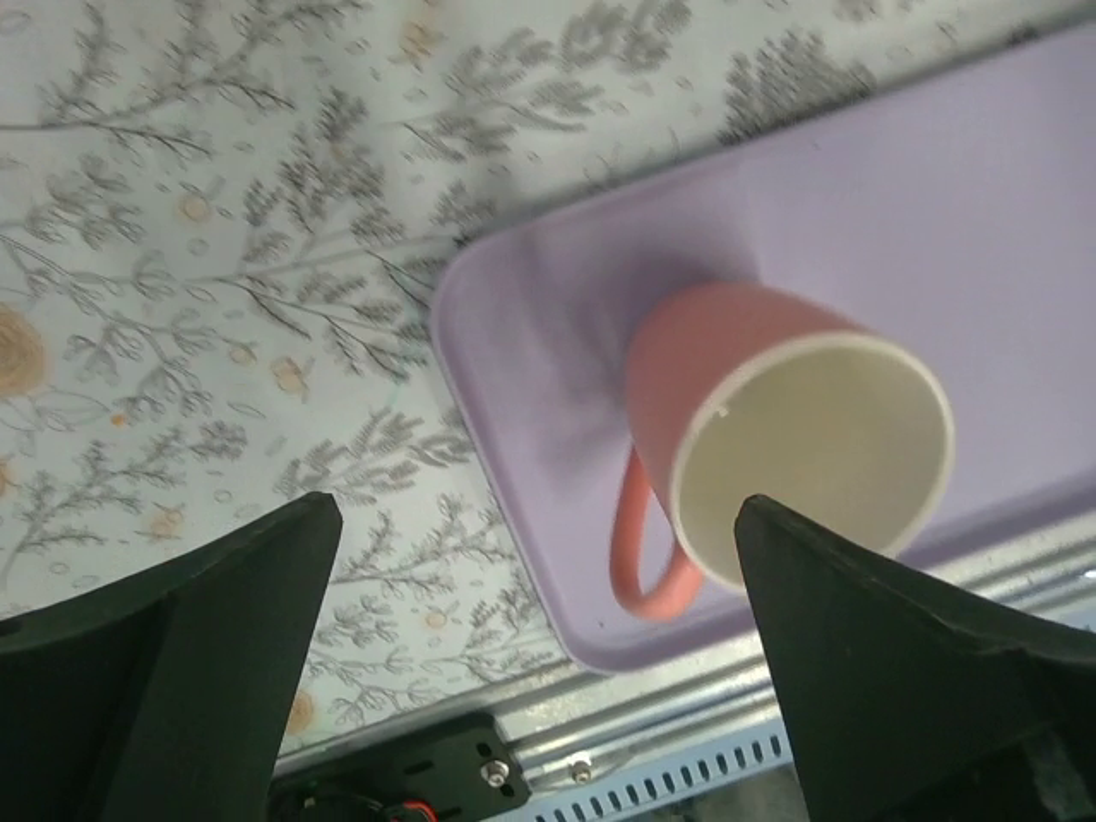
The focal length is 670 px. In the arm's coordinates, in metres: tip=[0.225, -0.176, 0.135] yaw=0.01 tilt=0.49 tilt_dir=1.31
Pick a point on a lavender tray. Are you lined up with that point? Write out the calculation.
Lavender tray: at (930, 209)
Going straight down, the gripper lands at: (495, 345)
Offset right in the image ≈ 0.172 m
Offset up in the image ≈ 0.050 m
Image right, in the arm's axes = (cos(yaw), sin(yaw)) = (cos(0.01), sin(0.01)) = (1.000, 0.010)
Image up, in the arm's axes = (-sin(yaw), cos(yaw)) = (-0.010, 1.000)
Move = offset right * image right + offset up * image up = 0.172 * (1.000, 0.010) + 0.050 * (-0.010, 1.000) = (0.171, 0.052) m
New position = tip + move = (0.225, -0.176) + (0.171, 0.052) = (0.396, -0.124) m
Distance to move = sqrt(0.171^2 + 0.052^2) = 0.179 m
Lined up (within 0.02 m)? 0.179 >= 0.02, so no
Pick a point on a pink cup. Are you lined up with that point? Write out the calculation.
Pink cup: at (759, 393)
Going straight down, the gripper lands at: (495, 345)
Offset right in the image ≈ 0.102 m
Offset up in the image ≈ -0.017 m
Image right, in the arm's axes = (cos(yaw), sin(yaw)) = (cos(0.01), sin(0.01)) = (1.000, 0.010)
Image up, in the arm's axes = (-sin(yaw), cos(yaw)) = (-0.010, 1.000)
Move = offset right * image right + offset up * image up = 0.102 * (1.000, 0.010) + (-0.017) * (-0.010, 1.000) = (0.102, -0.016) m
New position = tip + move = (0.225, -0.176) + (0.102, -0.016) = (0.327, -0.192) m
Distance to move = sqrt(0.102^2 + (-0.016)^2) = 0.103 m
Lined up (within 0.02 m)? 0.103 >= 0.02, so no
